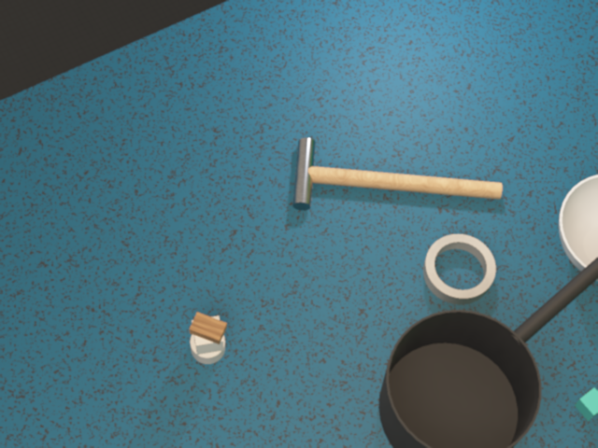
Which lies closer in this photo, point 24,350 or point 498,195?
point 24,350

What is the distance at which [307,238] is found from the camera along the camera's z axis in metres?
1.632

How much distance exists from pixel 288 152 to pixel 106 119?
0.283 metres

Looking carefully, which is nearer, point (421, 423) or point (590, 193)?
point (421, 423)

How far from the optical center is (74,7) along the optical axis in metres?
2.908

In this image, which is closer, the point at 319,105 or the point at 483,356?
the point at 483,356

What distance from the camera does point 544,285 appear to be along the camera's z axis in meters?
1.616

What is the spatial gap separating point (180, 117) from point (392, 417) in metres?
0.588

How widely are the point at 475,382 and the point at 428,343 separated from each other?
8.3cm

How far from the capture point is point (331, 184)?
166.3 cm

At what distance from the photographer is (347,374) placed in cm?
154.1

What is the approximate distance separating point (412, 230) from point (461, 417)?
29.1 centimetres

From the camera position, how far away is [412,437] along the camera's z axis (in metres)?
1.392

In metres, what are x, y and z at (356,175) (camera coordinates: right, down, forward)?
(0.085, -0.073, 1.654)

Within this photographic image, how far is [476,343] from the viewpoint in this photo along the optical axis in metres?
1.542

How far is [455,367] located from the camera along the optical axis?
5.084ft

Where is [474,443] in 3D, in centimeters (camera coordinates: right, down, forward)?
(23.7, 29.7, 150.2)
